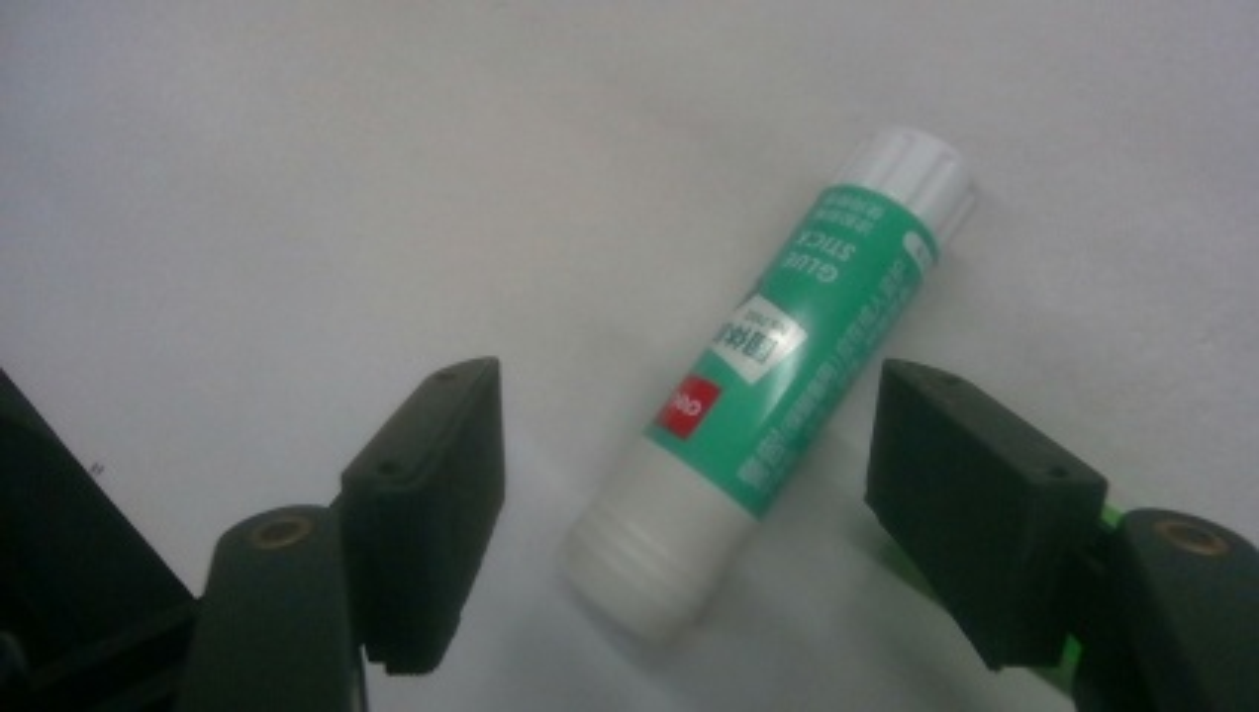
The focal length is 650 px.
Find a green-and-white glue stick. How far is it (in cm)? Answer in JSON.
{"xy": [663, 529], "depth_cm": 10.0}
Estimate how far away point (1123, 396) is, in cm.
11.9
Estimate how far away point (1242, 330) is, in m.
0.119
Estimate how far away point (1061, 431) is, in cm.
11.9
